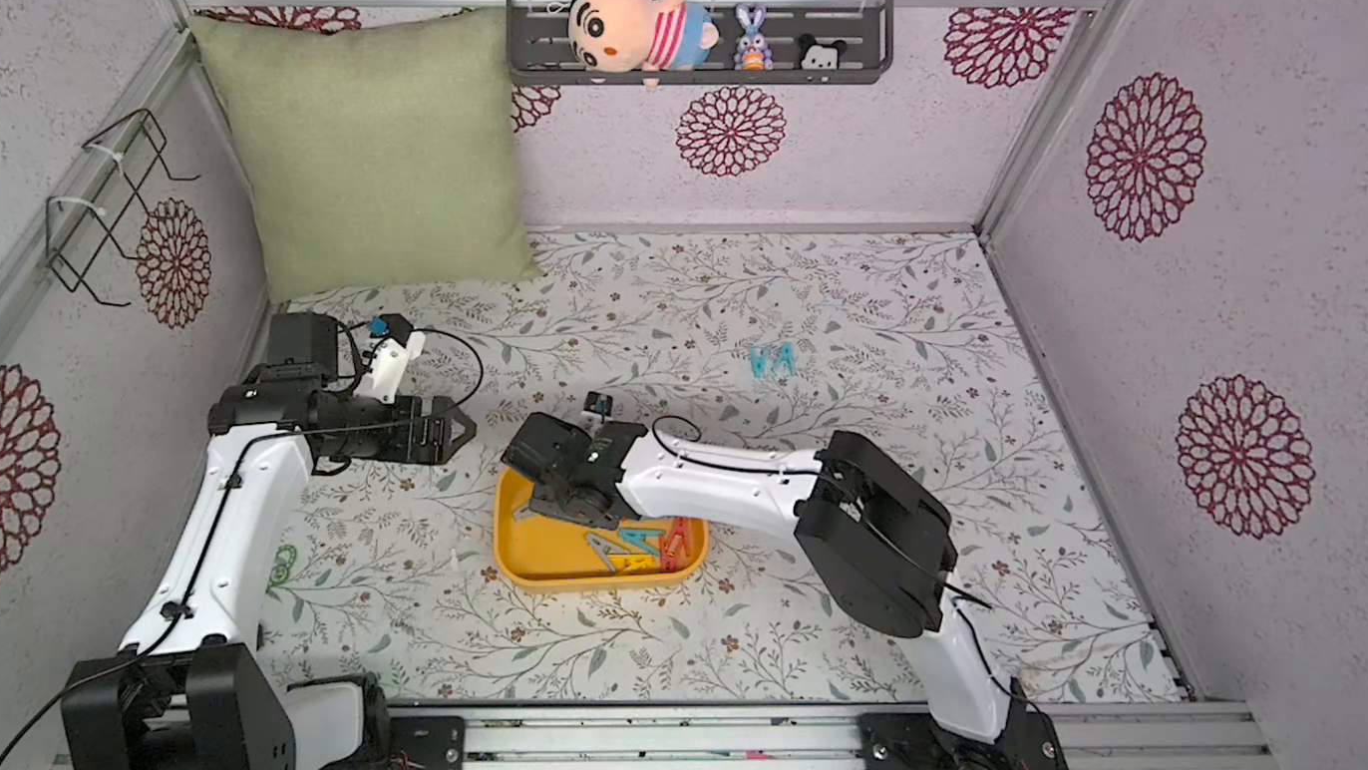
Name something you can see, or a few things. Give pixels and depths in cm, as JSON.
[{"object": "aluminium base rail", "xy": [916, 747], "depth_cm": 75.7}, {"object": "small blue rabbit figure", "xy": [754, 51], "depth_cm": 92.0}, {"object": "black white mouse figure", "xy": [815, 55], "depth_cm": 93.7}, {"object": "green cushion", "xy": [383, 156], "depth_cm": 98.5}, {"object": "cartoon boy plush doll", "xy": [617, 24], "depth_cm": 85.8}]
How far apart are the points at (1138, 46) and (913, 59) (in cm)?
26.6
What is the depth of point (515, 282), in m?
1.16
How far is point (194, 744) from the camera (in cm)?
40.3
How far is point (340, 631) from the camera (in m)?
0.84
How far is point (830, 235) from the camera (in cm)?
124.7
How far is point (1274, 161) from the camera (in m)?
0.76
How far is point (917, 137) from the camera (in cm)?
116.5
